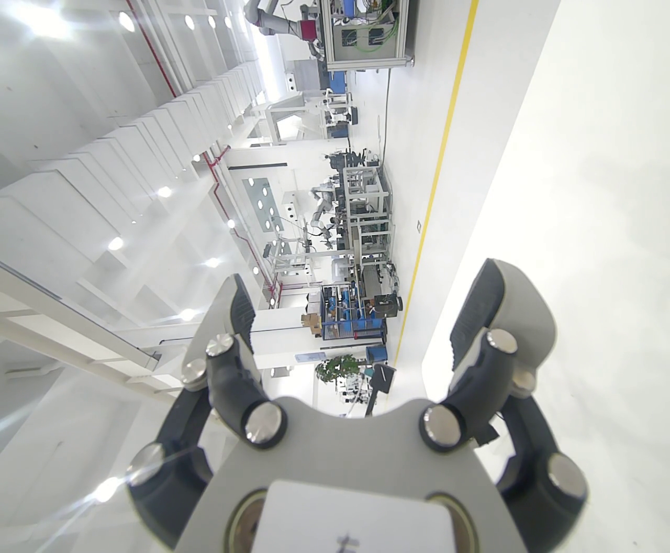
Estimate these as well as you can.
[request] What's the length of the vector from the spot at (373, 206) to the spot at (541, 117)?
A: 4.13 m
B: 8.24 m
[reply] A
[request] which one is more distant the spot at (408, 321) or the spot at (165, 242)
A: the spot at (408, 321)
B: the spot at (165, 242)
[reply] B
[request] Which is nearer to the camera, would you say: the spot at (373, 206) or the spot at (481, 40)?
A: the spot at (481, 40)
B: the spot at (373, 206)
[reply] A
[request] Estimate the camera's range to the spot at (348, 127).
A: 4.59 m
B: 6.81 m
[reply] B
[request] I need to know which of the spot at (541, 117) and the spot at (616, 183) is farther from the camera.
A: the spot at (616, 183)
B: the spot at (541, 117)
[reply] B
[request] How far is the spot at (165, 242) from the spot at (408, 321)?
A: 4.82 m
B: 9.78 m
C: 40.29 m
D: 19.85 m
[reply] A
